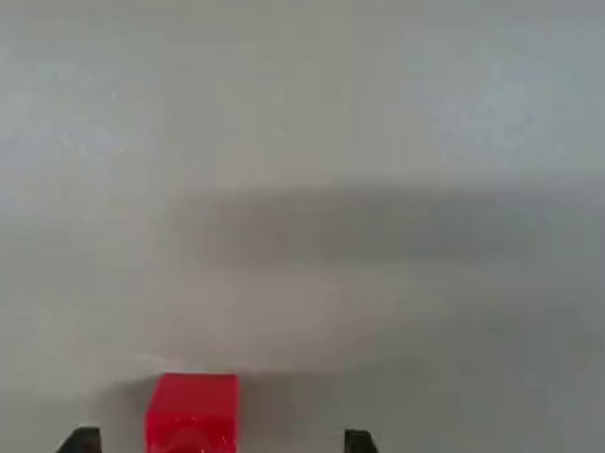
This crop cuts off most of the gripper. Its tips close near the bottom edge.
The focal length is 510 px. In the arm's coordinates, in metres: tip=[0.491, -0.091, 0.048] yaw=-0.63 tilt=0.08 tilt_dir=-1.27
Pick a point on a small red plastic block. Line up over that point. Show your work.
Small red plastic block: pixel (192, 414)
Where the gripper would land: (225, 429)
Error right in the image ≈ -0.012 m
Error up in the image ≈ 0.004 m
Image right, in the arm's axes = (cos(yaw), sin(yaw)) = (cos(-0.63), sin(-0.63)) = (0.808, -0.589)
Image up, in the arm's axes = (-sin(yaw), cos(yaw)) = (0.589, 0.808)
Move = error right · image right + error up · image up = -0.012 · (0.808, -0.589) + 0.004 · (0.589, 0.808) = (-0.007, 0.010) m
Target = tip + move = (0.491, -0.091) + (-0.007, 0.010) = (0.484, -0.081) m
Distance to move = √((-0.007)² + 0.010²) = 0.012 m
Lined up to begin with (within 0.02 m)? 0.012 < 0.02, so yes
